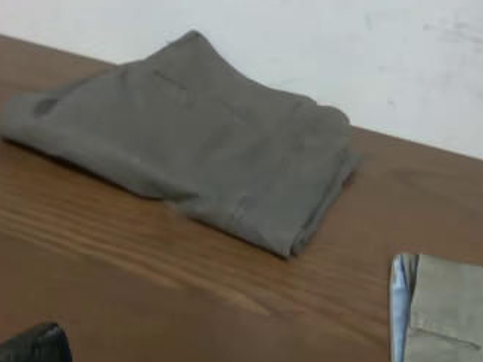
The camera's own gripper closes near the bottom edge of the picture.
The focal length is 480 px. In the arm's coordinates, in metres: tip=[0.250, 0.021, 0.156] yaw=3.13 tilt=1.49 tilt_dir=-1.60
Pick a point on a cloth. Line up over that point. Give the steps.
Cloth: at (215, 143)
Where the gripper would land: below the image
Gap right in the image ≈ -0.046 m
Gap up in the image ≈ 0.334 m
Image right, in the arm's axes = (cos(yaw), sin(yaw)) = (cos(3.13), sin(3.13)) = (-1.000, 0.012)
Image up, in the arm's axes = (-sin(yaw), cos(yaw)) = (-0.012, -1.000)
Move = gap right × image right + gap up × image up = -0.046 × (-1.000, 0.012) + 0.334 × (-0.012, -1.000) = (0.042, -0.335) m
Goal = tip + move = (0.250, 0.021) + (0.042, -0.335) = (0.292, -0.314) m
Length of the move = √(0.042² + (-0.335)²) = 0.338 m
Lined up before moving (within 0.02 m)? 0.338 ≥ 0.02, so no
